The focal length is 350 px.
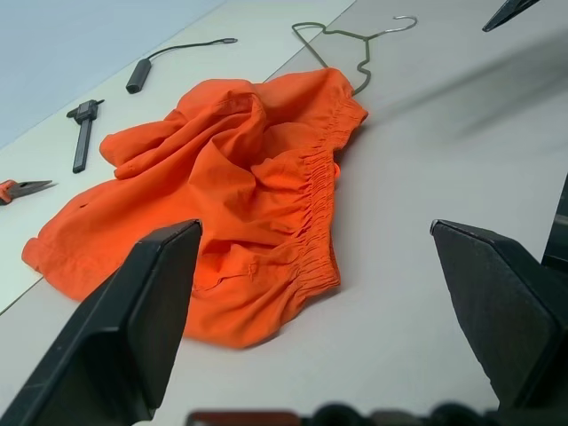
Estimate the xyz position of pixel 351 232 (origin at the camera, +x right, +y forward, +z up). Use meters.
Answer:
(0.052, 0.270, -0.012)

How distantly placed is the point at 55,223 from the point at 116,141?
0.096m

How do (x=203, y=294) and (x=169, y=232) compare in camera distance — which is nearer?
(x=169, y=232)

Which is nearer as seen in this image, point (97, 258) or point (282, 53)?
point (97, 258)

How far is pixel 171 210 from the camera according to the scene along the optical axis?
299mm

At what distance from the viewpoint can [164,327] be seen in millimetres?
74

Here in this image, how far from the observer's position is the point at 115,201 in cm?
29.5

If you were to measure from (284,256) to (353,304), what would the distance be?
56 millimetres

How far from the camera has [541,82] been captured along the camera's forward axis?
329mm

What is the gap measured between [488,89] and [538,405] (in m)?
0.359

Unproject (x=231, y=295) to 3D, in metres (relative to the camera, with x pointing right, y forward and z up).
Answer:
(-0.033, 0.224, -0.051)

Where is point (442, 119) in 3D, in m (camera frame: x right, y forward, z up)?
(0.152, 0.332, 0.093)

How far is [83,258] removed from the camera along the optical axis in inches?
11.70

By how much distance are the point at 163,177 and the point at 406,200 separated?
202 millimetres

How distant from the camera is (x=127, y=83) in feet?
1.948

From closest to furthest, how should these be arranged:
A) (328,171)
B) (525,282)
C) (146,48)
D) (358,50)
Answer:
(525,282) → (328,171) → (358,50) → (146,48)

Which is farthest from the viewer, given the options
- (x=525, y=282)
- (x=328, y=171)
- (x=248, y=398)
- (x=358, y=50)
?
(x=358, y=50)

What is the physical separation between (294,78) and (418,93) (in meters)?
0.135

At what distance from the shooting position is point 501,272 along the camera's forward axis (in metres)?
0.071

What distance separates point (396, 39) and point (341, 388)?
1.475 ft

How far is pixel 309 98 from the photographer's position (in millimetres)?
370

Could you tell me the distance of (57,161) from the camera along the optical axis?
0.485 meters

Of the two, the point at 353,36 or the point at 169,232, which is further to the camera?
the point at 353,36
